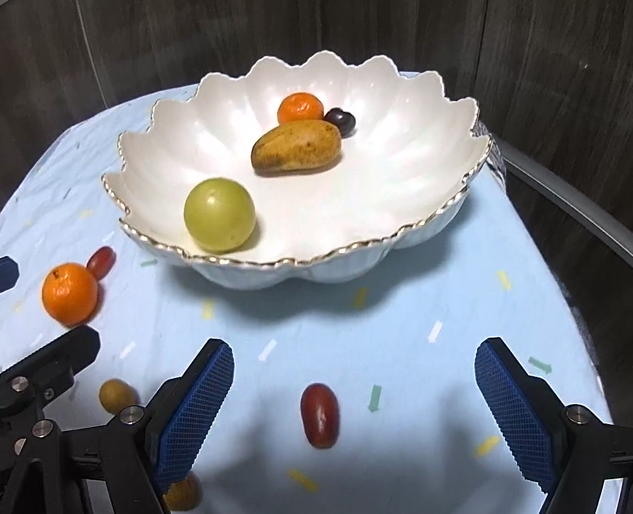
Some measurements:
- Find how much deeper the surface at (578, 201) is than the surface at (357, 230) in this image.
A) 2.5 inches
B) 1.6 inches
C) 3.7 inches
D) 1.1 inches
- C) 3.7 inches
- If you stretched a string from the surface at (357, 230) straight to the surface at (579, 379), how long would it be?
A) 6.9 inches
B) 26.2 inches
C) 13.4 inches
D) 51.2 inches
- A) 6.9 inches
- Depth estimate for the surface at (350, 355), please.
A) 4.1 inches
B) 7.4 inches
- B) 7.4 inches
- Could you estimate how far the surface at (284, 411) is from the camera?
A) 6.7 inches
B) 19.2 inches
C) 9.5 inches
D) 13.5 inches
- A) 6.7 inches
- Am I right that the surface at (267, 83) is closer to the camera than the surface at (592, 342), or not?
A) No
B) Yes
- B) Yes
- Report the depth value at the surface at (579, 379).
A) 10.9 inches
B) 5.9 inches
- B) 5.9 inches
